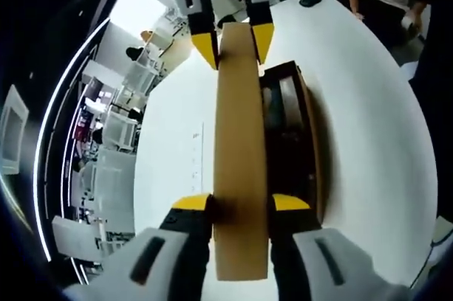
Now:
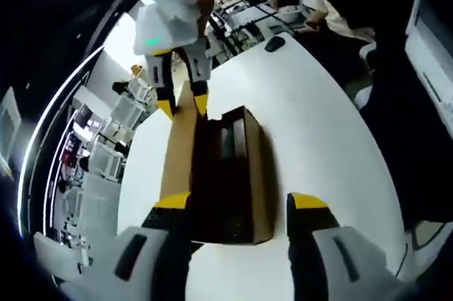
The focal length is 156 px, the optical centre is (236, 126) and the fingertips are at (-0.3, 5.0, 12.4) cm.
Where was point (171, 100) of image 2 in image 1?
[212, 36]
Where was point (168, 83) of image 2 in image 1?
[207, 8]
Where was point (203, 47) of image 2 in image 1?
out of view
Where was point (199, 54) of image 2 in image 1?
out of view
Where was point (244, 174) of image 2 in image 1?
[302, 143]
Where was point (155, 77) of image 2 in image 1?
[187, 0]
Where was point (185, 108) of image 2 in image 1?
[234, 53]
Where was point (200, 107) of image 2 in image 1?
[260, 45]
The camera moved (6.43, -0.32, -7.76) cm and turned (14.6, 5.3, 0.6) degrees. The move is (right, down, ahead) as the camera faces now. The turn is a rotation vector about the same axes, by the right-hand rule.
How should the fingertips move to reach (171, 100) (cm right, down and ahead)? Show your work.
In image 1: (212, 36)
Lens distortion: too large to triangulate
Estimated depth ≈ 23.1 cm
Right of the camera ≈ -10.5 cm
Down from the camera ≈ -4.1 cm
From the fingertips = (right, down, depth) - fingertips = (-10.5, -4.1, 23.1) - (-0.3, 5.0, 12.4) = (-10.2, -9.1, 10.7) cm
Is that point where the fingertips would close? no
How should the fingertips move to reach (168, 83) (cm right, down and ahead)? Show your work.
In image 1: (207, 8)
Lens distortion: too large to triangulate
Estimated depth ≈ 21.6 cm
Right of the camera ≈ -10.5 cm
Down from the camera ≈ -6.5 cm
From the fingertips = (right, down, depth) - fingertips = (-10.5, -6.5, 21.6) - (-0.3, 5.0, 12.4) = (-10.2, -11.5, 9.2) cm
Is that point where the fingertips would close? no
